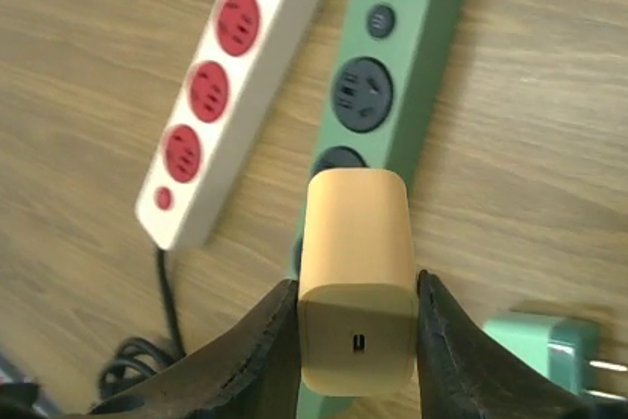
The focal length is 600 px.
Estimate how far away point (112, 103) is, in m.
0.46
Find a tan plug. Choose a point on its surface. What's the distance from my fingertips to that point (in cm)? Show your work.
Where the fingertips would meet: at (361, 289), depth: about 14.9 cm
Tan plug: at (357, 272), depth: about 12.9 cm
Ahead = object depth - fingertip depth = 12.9 - 14.9 = -2.0 cm
Right of the fingertips: about 0.0 cm
Down from the fingertips: about -0.6 cm
Total distance = sqrt(ahead^2 + right^2 + down^2) = sqrt((-2.0)^2 + 0.0^2 + (-0.6)^2) = 2.1 cm
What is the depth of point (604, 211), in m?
0.25
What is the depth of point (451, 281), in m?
0.30
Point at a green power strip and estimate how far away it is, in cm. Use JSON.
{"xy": [404, 5], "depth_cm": 26.8}
